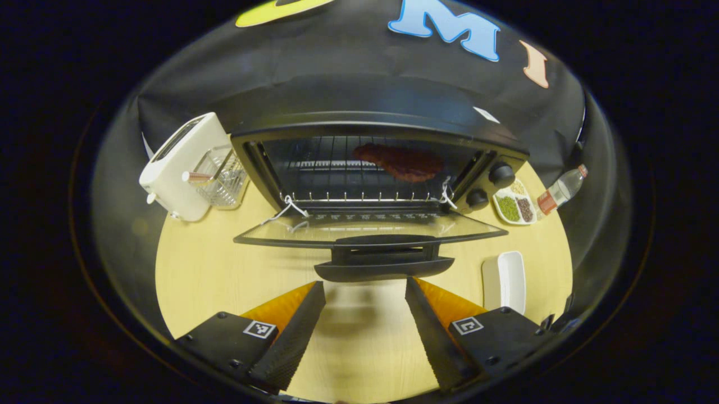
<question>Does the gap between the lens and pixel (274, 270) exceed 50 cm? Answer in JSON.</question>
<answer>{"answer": false}</answer>
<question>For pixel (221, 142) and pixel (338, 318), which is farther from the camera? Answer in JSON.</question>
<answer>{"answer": "pixel (221, 142)"}</answer>
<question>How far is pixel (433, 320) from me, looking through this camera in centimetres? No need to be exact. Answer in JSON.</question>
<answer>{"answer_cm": 8}</answer>
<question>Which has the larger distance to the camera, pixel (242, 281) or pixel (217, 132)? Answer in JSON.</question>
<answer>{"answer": "pixel (217, 132)"}</answer>
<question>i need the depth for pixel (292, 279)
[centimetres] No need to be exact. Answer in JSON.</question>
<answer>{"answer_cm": 23}</answer>
